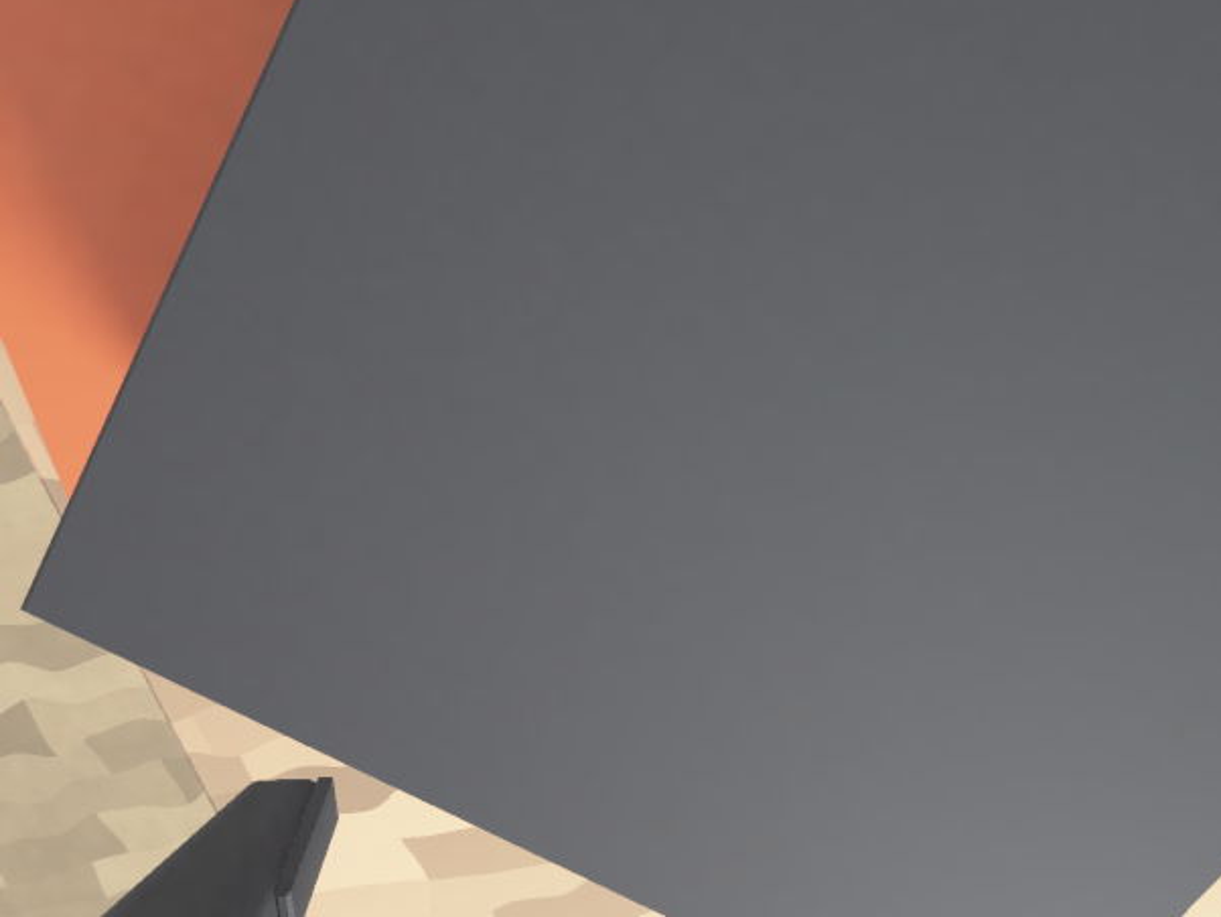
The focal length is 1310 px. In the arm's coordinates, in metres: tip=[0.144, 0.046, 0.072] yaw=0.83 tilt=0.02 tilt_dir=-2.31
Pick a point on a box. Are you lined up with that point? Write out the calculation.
Box: at (747, 414)
Going straight down, the gripper lands at: (760, 478)
Offset right in the image ≈ -0.002 m
Offset up in the image ≈ 0.009 m
Image right, in the arm's axes = (cos(yaw), sin(yaw)) = (cos(0.83), sin(0.83)) = (0.675, 0.738)
Image up, in the arm's axes = (-sin(yaw), cos(yaw)) = (-0.738, 0.675)
Move = offset right × image right + offset up × image up = -0.002 × (0.675, 0.738) + 0.009 × (-0.738, 0.675) = (-0.008, 0.005) m
Goal = tip + move = (0.144, 0.046) + (-0.008, 0.005) = (0.136, 0.051) m
Length of the move = √((-0.008)² + 0.005²) = 0.009 m
Lined up (within 0.02 m)? 0.009 < 0.02, so yes
